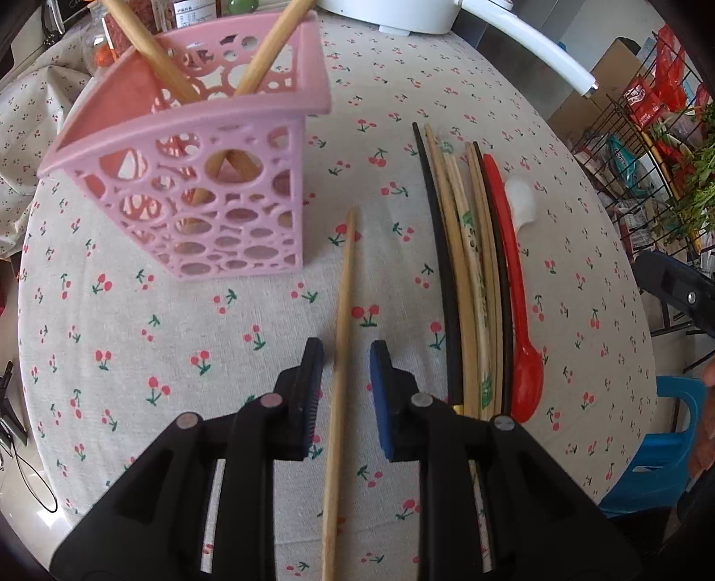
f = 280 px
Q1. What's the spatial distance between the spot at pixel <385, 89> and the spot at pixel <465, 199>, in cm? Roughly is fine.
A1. 13

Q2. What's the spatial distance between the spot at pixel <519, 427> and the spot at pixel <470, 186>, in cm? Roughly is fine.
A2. 16

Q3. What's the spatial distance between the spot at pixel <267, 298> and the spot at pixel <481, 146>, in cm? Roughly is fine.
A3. 21

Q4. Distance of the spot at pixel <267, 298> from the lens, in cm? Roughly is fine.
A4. 13

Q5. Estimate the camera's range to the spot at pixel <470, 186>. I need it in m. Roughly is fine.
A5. 0.18

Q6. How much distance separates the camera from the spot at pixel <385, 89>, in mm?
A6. 200

